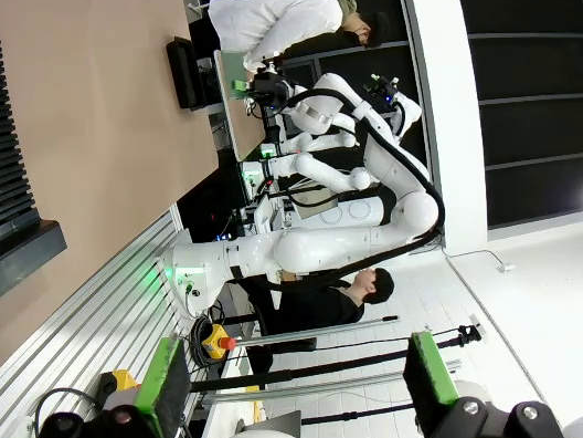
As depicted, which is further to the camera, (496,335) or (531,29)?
(531,29)

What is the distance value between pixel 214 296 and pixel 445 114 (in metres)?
4.168

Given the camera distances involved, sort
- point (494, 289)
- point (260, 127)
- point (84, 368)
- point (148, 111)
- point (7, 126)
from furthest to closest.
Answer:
point (494, 289) → point (260, 127) → point (148, 111) → point (84, 368) → point (7, 126)

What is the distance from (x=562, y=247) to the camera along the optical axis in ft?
14.310

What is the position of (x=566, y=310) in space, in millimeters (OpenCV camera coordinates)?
(2759, 896, 3268)

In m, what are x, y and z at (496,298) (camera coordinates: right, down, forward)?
(2.194, 0.836, 3.845)

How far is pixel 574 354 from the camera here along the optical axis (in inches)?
107.03

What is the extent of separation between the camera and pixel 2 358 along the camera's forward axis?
0.281 meters

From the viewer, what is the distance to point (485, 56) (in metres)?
4.355

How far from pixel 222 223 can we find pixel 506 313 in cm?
303.1

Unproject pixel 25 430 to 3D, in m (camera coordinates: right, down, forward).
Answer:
(-0.369, 0.287, 0.408)

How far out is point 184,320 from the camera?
41.07 inches

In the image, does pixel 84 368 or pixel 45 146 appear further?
pixel 84 368

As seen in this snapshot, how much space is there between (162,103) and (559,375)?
133.60 inches

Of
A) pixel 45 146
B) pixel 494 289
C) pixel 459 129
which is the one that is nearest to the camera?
pixel 45 146

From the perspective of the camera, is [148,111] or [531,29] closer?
[148,111]

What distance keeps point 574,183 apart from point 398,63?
316.1 centimetres

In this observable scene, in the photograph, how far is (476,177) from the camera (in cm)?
463.3

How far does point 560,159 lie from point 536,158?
0.440 metres

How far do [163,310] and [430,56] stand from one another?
170.68 inches

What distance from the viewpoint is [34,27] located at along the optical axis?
383 millimetres

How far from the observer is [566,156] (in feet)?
15.430

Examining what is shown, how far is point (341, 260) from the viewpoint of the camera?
1.019 meters
